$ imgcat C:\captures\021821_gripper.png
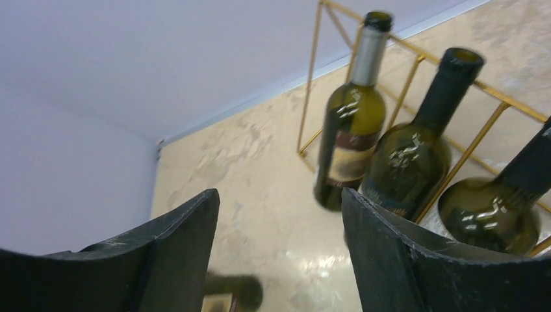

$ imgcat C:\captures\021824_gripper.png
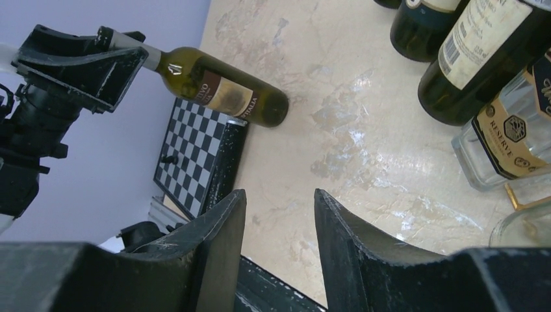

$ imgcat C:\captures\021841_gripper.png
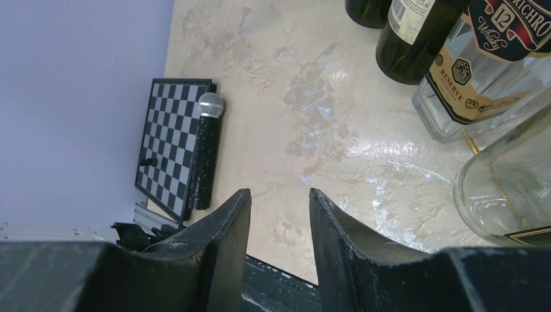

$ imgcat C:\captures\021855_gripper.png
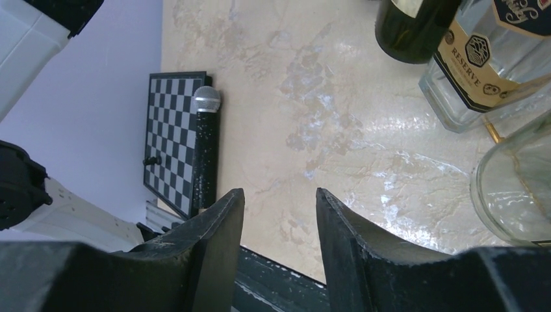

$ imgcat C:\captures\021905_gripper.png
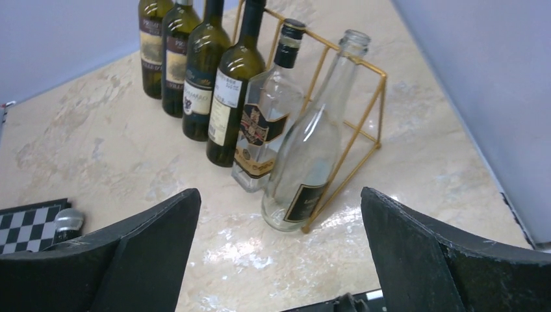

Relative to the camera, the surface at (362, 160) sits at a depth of forty-nine centimetres.
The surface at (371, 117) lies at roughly fifty-two centimetres from the camera.
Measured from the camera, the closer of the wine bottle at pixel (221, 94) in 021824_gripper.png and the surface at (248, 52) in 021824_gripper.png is the wine bottle at pixel (221, 94) in 021824_gripper.png.
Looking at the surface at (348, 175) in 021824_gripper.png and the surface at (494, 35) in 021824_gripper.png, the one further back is the surface at (348, 175) in 021824_gripper.png.
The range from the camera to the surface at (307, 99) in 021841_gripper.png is forty-three centimetres.
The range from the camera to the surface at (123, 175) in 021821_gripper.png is eighty-five centimetres.
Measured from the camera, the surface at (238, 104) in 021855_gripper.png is fifty-one centimetres away.
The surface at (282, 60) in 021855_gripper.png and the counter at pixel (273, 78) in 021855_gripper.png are three centimetres apart.
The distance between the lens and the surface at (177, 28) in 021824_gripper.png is eighty-two centimetres.
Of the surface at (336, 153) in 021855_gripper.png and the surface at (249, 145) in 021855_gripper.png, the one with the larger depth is the surface at (249, 145) in 021855_gripper.png.
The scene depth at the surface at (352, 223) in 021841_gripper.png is nine centimetres.
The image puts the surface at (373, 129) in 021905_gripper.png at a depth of fifty-one centimetres.
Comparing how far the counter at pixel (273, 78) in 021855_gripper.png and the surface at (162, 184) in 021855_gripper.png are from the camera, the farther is the surface at (162, 184) in 021855_gripper.png.
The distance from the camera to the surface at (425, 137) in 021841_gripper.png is thirty-one centimetres.
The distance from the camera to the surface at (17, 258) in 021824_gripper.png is three centimetres.
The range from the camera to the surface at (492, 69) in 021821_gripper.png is forty-one centimetres.
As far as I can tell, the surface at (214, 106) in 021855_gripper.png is fifty-two centimetres from the camera.
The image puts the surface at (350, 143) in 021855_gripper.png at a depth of thirty-four centimetres.
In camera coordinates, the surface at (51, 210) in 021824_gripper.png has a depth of sixty-seven centimetres.
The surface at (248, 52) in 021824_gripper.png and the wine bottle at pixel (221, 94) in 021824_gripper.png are twenty-six centimetres apart.
